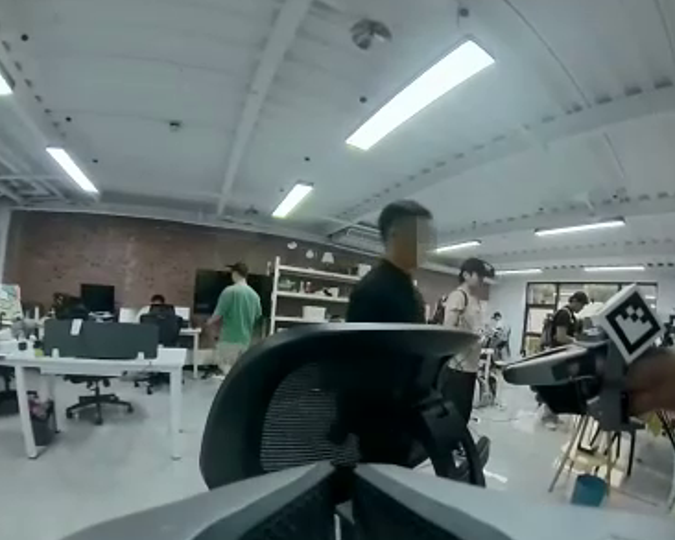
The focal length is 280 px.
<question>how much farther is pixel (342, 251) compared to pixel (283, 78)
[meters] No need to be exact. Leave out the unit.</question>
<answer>3.2</answer>
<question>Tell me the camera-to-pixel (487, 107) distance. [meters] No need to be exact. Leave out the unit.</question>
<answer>2.1</answer>
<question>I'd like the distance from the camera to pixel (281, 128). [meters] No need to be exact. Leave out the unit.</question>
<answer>2.7</answer>
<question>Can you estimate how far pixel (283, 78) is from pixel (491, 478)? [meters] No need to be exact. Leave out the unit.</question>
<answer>3.6</answer>
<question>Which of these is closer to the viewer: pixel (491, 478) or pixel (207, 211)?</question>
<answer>pixel (491, 478)</answer>
